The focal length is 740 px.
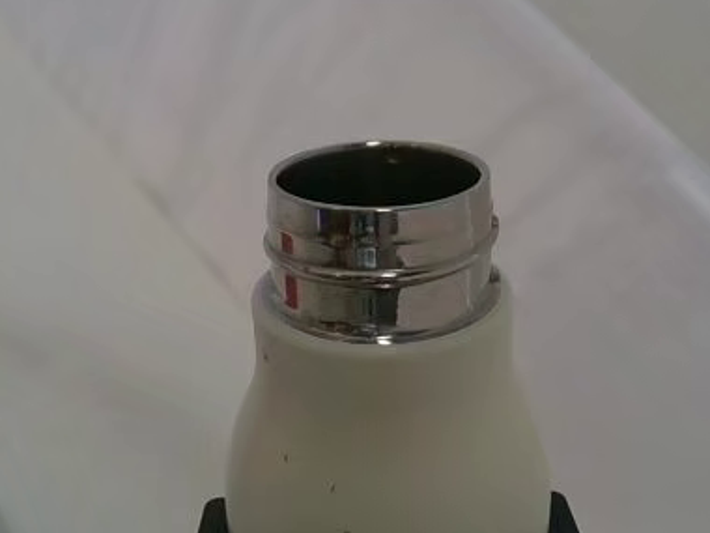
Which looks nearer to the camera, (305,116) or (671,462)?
(671,462)

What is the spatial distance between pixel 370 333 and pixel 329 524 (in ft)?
0.121

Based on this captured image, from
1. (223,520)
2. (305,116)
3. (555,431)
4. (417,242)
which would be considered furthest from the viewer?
(305,116)

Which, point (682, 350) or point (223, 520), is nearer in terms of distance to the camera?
point (223, 520)

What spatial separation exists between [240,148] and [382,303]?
0.481m

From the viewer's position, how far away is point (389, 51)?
0.523 m

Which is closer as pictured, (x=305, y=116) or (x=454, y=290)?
(x=454, y=290)

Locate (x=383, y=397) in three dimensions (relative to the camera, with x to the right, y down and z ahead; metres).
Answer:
(0.005, 0.022, 0.125)

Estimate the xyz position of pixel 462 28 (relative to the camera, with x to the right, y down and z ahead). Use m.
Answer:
(0.073, -0.161, 0.500)

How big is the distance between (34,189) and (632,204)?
0.409 metres

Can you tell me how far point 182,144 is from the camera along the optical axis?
0.607 meters

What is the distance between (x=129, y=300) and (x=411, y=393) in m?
0.411

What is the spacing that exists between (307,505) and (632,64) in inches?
19.50

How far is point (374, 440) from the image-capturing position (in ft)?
0.417

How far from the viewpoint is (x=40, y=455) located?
0.360 m

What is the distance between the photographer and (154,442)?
417 millimetres

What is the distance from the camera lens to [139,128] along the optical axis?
0.623 meters

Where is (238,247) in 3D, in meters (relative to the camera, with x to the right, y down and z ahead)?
(-0.094, -0.015, 0.594)

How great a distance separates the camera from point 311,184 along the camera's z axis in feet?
0.480

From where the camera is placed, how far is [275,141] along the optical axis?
569 mm

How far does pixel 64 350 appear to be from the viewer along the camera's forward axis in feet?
1.396

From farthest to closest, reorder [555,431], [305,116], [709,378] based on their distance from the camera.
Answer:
[305,116] → [555,431] → [709,378]

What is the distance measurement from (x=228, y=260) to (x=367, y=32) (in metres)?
0.209
